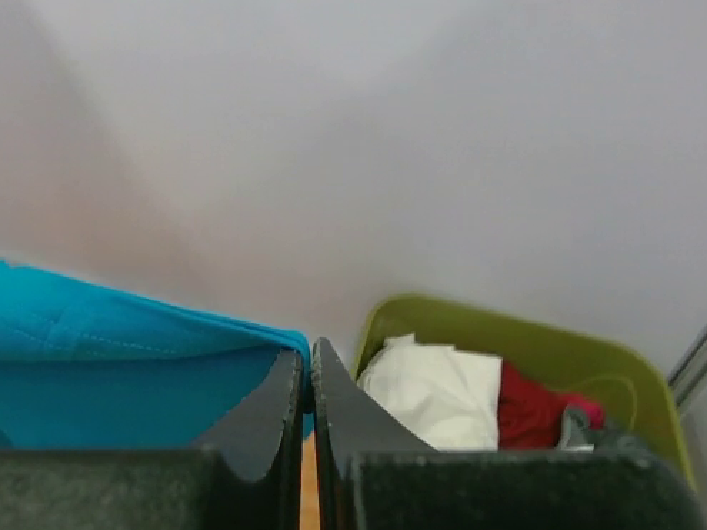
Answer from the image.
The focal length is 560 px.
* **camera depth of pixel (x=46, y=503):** 3.0 cm
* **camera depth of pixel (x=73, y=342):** 16.9 cm
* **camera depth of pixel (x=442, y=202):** 68.9 cm
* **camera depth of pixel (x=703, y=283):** 66.5 cm
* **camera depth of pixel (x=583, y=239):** 67.0 cm
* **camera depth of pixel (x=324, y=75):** 63.0 cm
